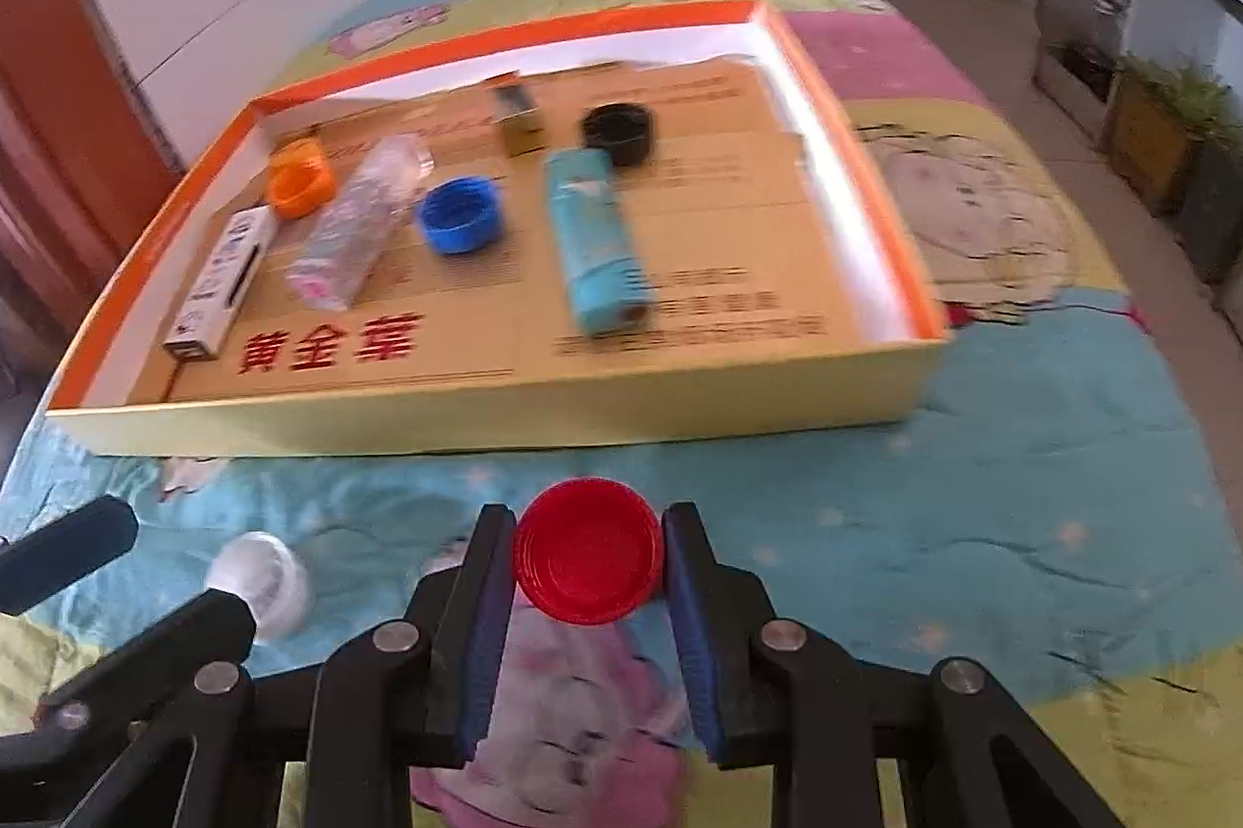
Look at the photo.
toward the red cap at (589, 541), the camera-relative depth direction for the blue cap at (459, 214): closer
The blue cap at (459, 214) is offset from the black cap at (617, 130), in the camera's directions, by 58 mm to the left, 36 mm down and 11 mm back.
Sliding the red cap at (589, 541) over to the black cap at (617, 130) would move it in the image in this vertical direction: up.
